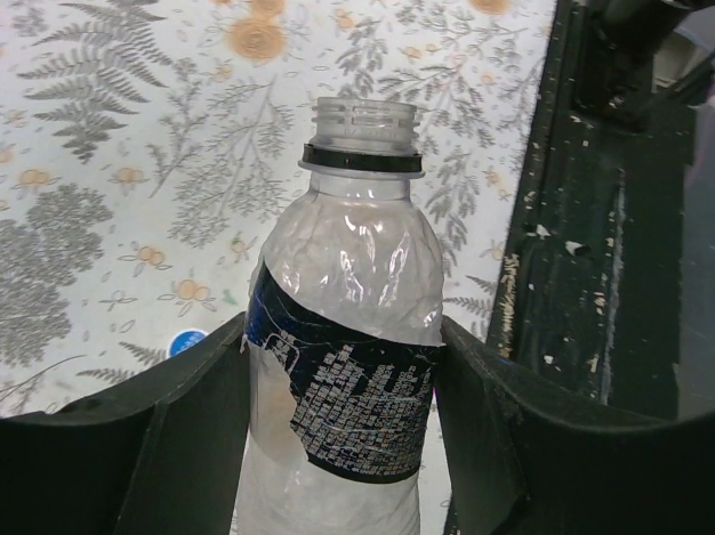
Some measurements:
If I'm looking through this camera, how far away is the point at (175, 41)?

In this image, the depth of the point at (175, 41) is roughly 13.5 in.

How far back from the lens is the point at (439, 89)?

The estimated depth of the point at (439, 89) from the camera is 14.5 in.

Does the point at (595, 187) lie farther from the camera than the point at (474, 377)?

Yes.

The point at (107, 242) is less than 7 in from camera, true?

No.

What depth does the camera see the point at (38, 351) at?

The point at (38, 351) lies at roughly 10.1 in from the camera.

